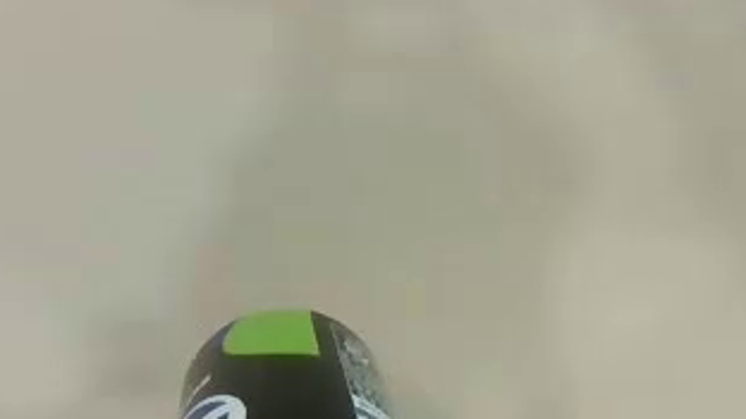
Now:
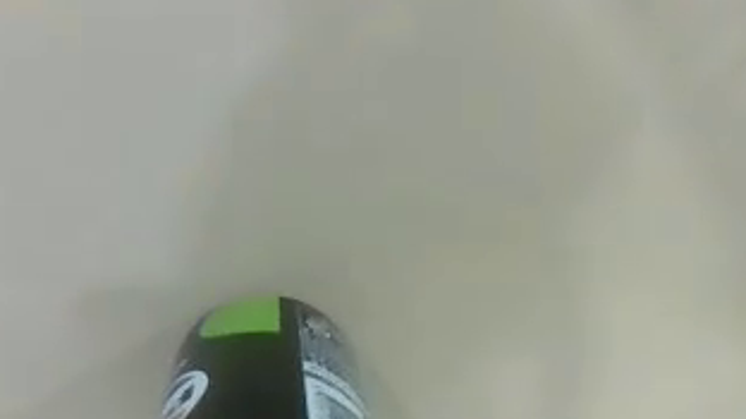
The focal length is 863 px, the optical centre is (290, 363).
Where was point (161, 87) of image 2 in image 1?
[131, 30]
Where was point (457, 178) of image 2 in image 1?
[414, 92]
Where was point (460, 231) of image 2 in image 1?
[422, 142]
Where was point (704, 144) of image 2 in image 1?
[648, 46]
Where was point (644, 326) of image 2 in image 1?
[613, 226]
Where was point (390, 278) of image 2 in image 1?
[360, 193]
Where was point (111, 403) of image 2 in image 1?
[102, 337]
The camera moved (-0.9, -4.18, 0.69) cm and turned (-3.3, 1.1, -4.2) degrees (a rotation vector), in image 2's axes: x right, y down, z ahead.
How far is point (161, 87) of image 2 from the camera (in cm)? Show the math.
In image 1: (131, 30)
Lens distortion: too large to triangulate
Depth by eye ≈ 23.5 cm
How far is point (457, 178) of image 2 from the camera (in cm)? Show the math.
In image 1: (414, 92)
Lens distortion: too large to triangulate
Depth by eye ≈ 24.7 cm
